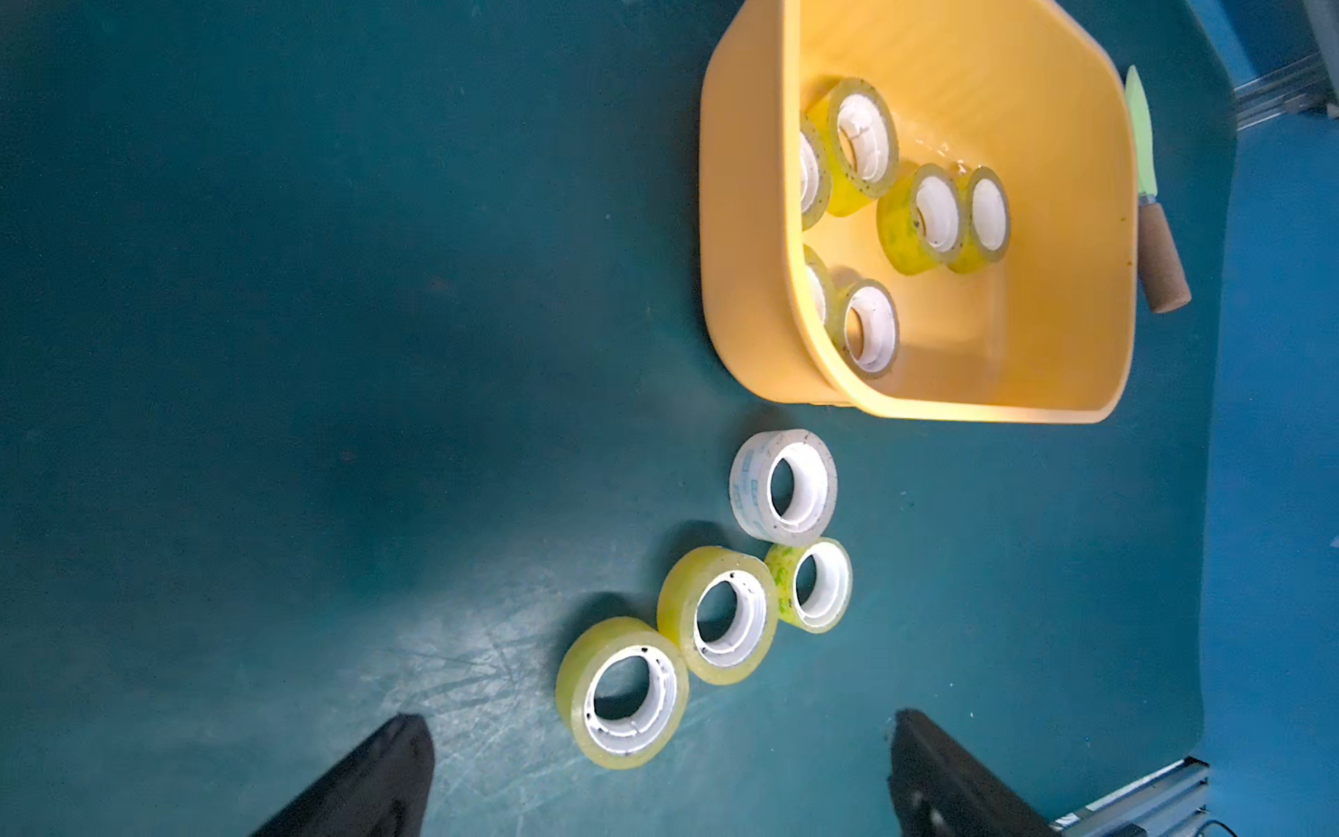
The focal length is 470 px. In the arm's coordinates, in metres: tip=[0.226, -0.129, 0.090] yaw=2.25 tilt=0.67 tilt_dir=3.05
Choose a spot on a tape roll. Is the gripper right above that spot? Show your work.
Tape roll: at (625, 742)
Spot straight below the gripper: (554, 601)
Offset right in the image ≈ 0.020 m
Offset up in the image ≈ -0.045 m
Image right, in the arm's axes = (cos(yaw), sin(yaw)) = (cos(2.25), sin(2.25)) = (-0.628, 0.778)
Image up, in the arm's axes = (-sin(yaw), cos(yaw)) = (-0.778, -0.628)
Move = offset right × image right + offset up × image up = 0.020 × (-0.628, 0.778) + (-0.045) × (-0.778, -0.628) = (0.022, 0.044) m
Goal = tip + move = (0.226, -0.129) + (0.022, 0.044) = (0.248, -0.085) m
Distance to move = √(0.022² + 0.044²) = 0.049 m
Lined up (within 0.02 m)? 0.049 ≥ 0.02, so no
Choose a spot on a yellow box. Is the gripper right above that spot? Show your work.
Yellow box: at (997, 82)
Spot straight below the gripper: (554, 601)
Offset right in the image ≈ 0.200 m
Offset up in the image ≈ 0.209 m
Image right, in the arm's axes = (cos(yaw), sin(yaw)) = (cos(2.25), sin(2.25)) = (-0.628, 0.778)
Image up, in the arm's axes = (-sin(yaw), cos(yaw)) = (-0.778, -0.628)
Move = offset right × image right + offset up × image up = 0.200 × (-0.628, 0.778) + 0.209 × (-0.778, -0.628) = (-0.288, 0.024) m
Goal = tip + move = (0.226, -0.129) + (-0.288, 0.024) = (-0.062, -0.105) m
Distance to move = √((-0.288)² + 0.024²) = 0.289 m
Lined up (within 0.02 m)? 0.289 ≥ 0.02, so no
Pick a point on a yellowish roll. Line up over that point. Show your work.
Yellowish roll: at (853, 117)
Spot straight below the gripper: (554, 601)
Offset right in the image ≈ 0.130 m
Offset up in the image ≈ 0.186 m
Image right, in the arm's axes = (cos(yaw), sin(yaw)) = (cos(2.25), sin(2.25)) = (-0.628, 0.778)
Image up, in the arm's axes = (-sin(yaw), cos(yaw)) = (-0.778, -0.628)
Move = offset right × image right + offset up × image up = 0.130 × (-0.628, 0.778) + 0.186 × (-0.778, -0.628) = (-0.226, -0.016) m
Goal = tip + move = (0.226, -0.129) + (-0.226, -0.016) = (0.000, -0.145) m
Distance to move = √((-0.226)² + (-0.016)²) = 0.227 m
Lined up before the move (within 0.02 m)? 0.227 ≥ 0.02, so no
